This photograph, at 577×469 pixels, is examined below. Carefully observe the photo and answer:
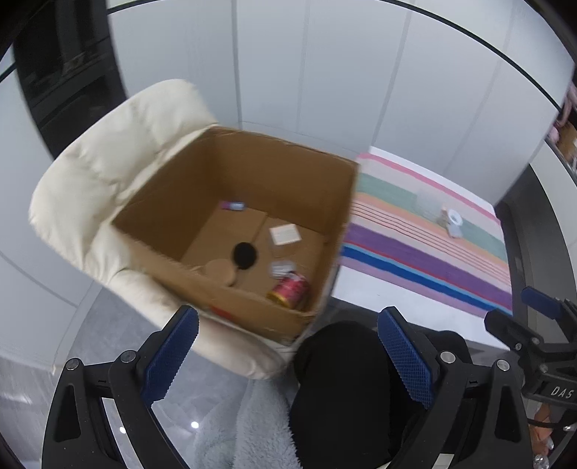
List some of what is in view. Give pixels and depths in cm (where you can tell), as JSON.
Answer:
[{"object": "pale fluffy blanket", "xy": [248, 432]}, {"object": "silver packet", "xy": [281, 268], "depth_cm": 45.8}, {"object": "red can", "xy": [289, 289], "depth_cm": 39.4}, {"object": "cream armchair", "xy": [103, 158], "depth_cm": 33.7}, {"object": "white card", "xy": [285, 234], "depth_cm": 46.0}, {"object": "open cardboard box", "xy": [170, 202], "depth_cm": 37.3}]

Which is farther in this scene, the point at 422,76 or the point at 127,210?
the point at 422,76

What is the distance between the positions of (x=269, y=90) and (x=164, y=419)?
1.720 metres

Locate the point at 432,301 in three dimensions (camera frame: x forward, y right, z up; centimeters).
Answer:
(40.6, 31.2, -14.1)

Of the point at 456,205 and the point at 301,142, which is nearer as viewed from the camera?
the point at 456,205

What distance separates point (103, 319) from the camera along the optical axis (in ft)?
2.382

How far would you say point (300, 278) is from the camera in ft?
1.343

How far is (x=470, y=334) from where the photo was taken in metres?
0.359

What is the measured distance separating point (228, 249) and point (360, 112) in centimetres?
105.5

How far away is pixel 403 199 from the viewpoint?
0.566 meters

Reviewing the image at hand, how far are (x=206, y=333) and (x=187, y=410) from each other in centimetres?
62.6

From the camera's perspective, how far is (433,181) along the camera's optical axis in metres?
0.631

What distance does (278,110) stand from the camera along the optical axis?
50.20 inches

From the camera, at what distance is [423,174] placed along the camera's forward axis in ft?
2.110

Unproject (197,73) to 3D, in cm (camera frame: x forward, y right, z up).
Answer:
(87.9, -45.4, 82.6)

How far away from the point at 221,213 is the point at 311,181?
0.242 meters

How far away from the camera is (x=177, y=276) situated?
0.266 metres

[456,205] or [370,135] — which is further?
[370,135]
